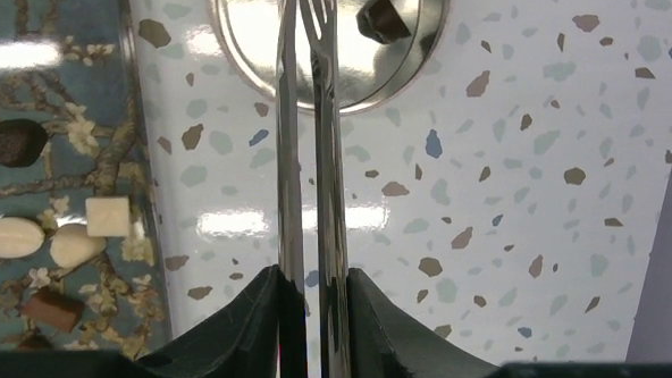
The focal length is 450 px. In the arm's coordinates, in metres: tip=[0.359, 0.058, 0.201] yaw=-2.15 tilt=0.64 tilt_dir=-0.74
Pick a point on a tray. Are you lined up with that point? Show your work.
Tray: pixel (40, 38)
Going straight down, the gripper lands at: (313, 277)
Offset right in the image ≈ -0.154 m
Offset up in the image ≈ 0.101 m
Image right, in the arm's axes = (cos(yaw), sin(yaw)) = (cos(-2.15), sin(-2.15)) = (-0.547, -0.837)
Image up, in the arm's axes = (-sin(yaw), cos(yaw)) = (0.837, -0.547)
Move = offset right × image right + offset up × image up = -0.154 × (-0.547, -0.837) + 0.101 × (0.837, -0.547) = (0.169, 0.074) m
New position = tip + move = (0.359, 0.058) + (0.169, 0.074) = (0.528, 0.132) m
Distance to move = √(0.169² + 0.074²) = 0.184 m
Lined up (within 0.02 m)? 0.184 ≥ 0.02, so no
